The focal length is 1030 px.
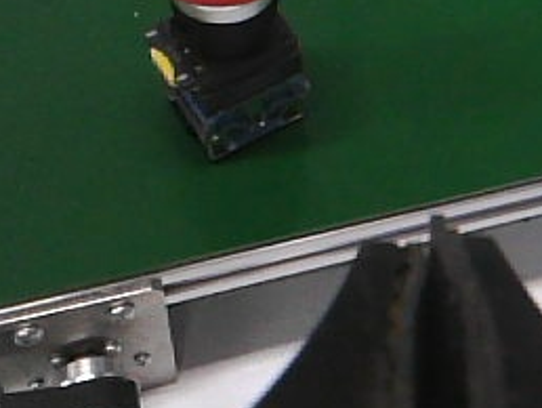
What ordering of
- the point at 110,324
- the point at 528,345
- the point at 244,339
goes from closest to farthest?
the point at 528,345, the point at 110,324, the point at 244,339

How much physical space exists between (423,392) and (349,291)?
0.043 ft

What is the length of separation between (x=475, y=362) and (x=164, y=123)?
0.242m

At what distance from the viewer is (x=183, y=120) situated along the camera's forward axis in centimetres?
31.7

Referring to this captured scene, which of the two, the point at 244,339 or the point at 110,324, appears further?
the point at 244,339

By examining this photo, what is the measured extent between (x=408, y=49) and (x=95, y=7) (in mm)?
105

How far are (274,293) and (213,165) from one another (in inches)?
2.12

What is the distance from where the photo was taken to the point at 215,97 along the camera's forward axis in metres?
0.292

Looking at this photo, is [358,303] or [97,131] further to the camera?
[97,131]

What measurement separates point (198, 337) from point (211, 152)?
0.226ft

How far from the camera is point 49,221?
1.013ft

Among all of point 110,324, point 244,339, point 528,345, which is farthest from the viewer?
point 244,339

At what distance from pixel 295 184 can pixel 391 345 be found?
0.218 metres

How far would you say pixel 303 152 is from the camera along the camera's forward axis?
317 millimetres

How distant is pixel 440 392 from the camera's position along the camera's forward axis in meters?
0.111

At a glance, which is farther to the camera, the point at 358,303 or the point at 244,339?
the point at 244,339

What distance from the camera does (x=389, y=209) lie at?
1.005ft

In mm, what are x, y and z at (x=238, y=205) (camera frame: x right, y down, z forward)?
(-9, 0, 308)

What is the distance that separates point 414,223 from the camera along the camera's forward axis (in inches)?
12.18

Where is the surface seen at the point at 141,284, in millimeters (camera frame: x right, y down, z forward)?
(-35, 22, 300)

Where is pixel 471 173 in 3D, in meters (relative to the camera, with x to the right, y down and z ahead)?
(0.061, -0.009, 0.311)

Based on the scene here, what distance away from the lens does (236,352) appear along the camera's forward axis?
35.8 centimetres

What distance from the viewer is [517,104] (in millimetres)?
323
